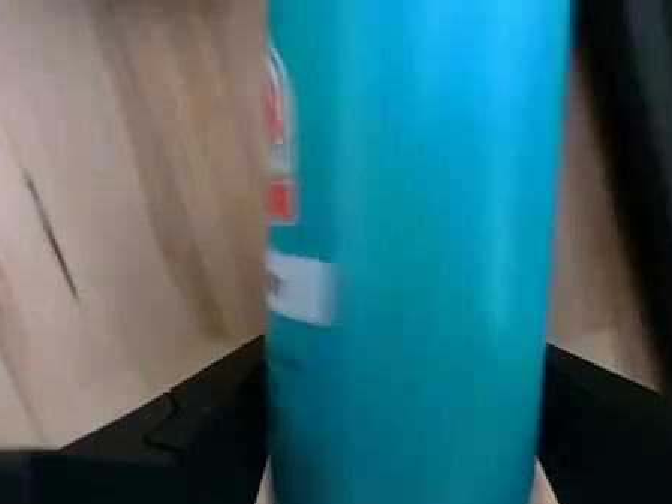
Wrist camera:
Question: In the end effector frame, what up/down move lines me up with the teal bottle at (416, 256)?
Answer: up by 3.4 centimeters

